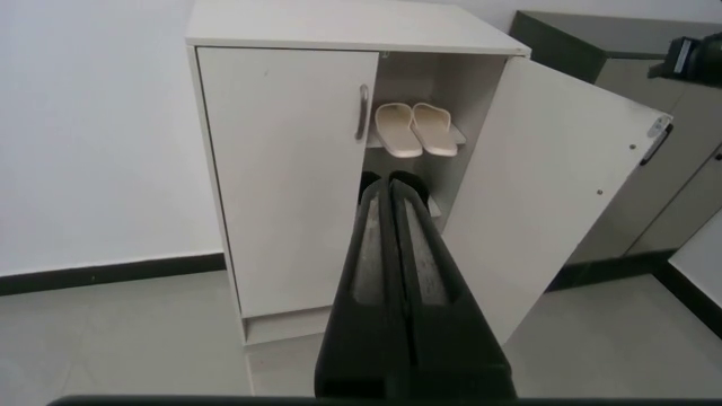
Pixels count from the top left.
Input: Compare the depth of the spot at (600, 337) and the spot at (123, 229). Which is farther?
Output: the spot at (600, 337)
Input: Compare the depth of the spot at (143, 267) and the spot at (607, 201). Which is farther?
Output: the spot at (143, 267)
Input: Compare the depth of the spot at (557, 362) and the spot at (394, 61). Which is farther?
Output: the spot at (557, 362)
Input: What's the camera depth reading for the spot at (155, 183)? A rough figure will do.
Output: approx. 1.00 m
